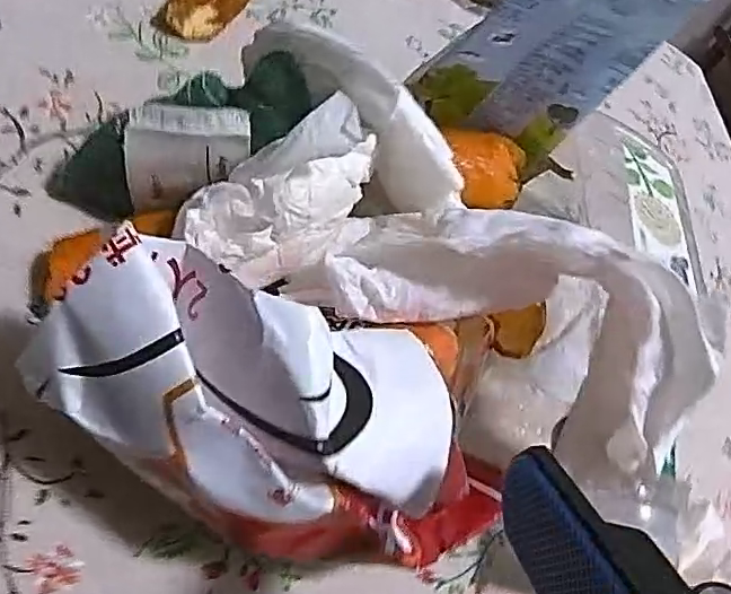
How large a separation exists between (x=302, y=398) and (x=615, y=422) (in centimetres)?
8.6

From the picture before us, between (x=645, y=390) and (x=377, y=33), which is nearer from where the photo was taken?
(x=645, y=390)

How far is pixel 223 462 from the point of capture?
0.10m

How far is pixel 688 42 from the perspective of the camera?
1.34 meters

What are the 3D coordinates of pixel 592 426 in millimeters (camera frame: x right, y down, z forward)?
(55, 30, 158)

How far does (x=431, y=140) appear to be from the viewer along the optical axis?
0.528 feet

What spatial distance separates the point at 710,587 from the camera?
2.99 inches

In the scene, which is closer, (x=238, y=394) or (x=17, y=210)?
(x=238, y=394)

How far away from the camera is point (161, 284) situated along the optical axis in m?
0.10

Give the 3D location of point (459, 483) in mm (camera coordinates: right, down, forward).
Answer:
(20, 37, 135)

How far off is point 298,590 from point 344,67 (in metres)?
0.12

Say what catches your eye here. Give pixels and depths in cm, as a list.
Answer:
- green wrapper [163, 142]: 15.6 cm
- blue carton [573, 11]: 18.3 cm

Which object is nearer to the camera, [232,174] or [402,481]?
[402,481]

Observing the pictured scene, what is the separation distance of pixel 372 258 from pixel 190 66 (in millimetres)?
108

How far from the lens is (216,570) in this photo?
5.61 inches

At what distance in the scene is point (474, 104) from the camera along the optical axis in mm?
226

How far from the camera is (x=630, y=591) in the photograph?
0.08 meters

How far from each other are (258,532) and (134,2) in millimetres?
186
